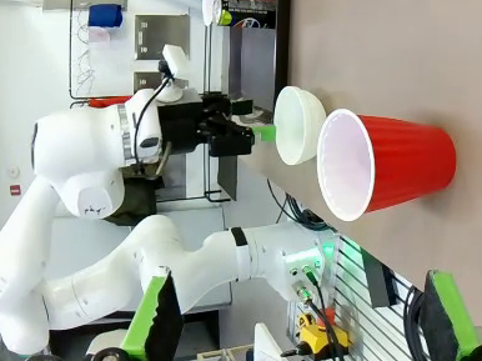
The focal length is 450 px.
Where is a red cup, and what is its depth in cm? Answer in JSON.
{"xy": [378, 164], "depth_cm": 35.2}
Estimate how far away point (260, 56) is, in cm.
86.9
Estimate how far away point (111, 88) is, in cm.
361.9
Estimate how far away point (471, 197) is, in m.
0.393
